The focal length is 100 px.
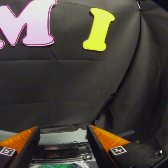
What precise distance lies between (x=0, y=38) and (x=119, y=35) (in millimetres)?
656

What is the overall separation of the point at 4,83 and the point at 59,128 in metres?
0.85

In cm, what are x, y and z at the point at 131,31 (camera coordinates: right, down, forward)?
(34.9, -40.7, 51.9)

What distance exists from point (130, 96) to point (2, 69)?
886 mm

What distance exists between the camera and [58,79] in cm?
54.3

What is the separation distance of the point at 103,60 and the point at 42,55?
0.36 m

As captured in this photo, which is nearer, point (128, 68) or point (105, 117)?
point (128, 68)

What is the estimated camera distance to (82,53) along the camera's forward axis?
0.51 m

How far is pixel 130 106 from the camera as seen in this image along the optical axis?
71.6 centimetres

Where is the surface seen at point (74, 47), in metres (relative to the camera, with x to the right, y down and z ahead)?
(-0.040, -0.213, 0.470)

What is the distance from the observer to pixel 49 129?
0.92 metres

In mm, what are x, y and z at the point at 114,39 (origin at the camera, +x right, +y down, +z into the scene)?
(201, -311, 521)

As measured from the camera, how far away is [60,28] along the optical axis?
0.38m

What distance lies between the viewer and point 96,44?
0.51 meters

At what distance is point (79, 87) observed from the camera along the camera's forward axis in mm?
643

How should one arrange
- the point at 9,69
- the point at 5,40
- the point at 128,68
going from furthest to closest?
the point at 128,68, the point at 9,69, the point at 5,40

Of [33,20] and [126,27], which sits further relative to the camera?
[126,27]

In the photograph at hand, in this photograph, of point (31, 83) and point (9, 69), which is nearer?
point (9, 69)

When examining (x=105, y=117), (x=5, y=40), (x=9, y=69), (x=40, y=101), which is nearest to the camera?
(x=5, y=40)

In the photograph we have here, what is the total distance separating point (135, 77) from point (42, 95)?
0.68 metres

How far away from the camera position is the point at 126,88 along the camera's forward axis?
0.75 m

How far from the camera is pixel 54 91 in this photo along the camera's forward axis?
1.902ft

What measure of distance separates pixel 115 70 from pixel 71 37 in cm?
39.9
